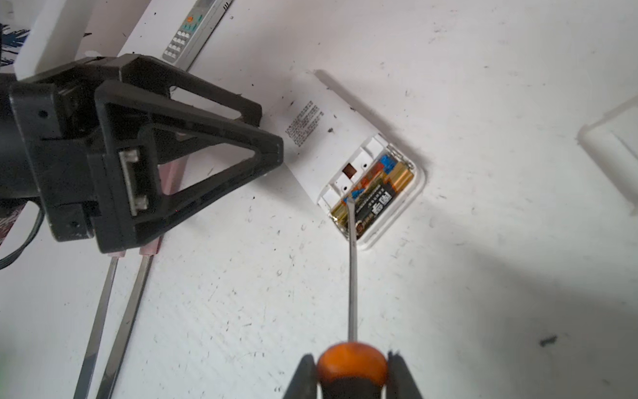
What's the extra depth of the spot at column 278, row 7 beyond the spot at column 194, row 360 in inches?

3.9 inches

Of the two, the spot at column 404, row 0 and the spot at column 392, row 277, which one is farther back?

the spot at column 404, row 0

How much distance separates the camera from the spot at column 53, row 218 in inches?

6.0 inches

What is the direct line distance between the spot at column 53, row 218 and the spot at column 429, row 74 in inches?

7.7 inches

the depth at the spot at column 429, row 74 in inches?

7.2 inches

Compute the depth of the spot at column 339, row 119 in camera coordinates. Measure in inches.

7.5 inches

Please estimate how far the spot at column 392, row 277 lies from the spot at column 278, row 7. Measure in inches.

10.9 inches

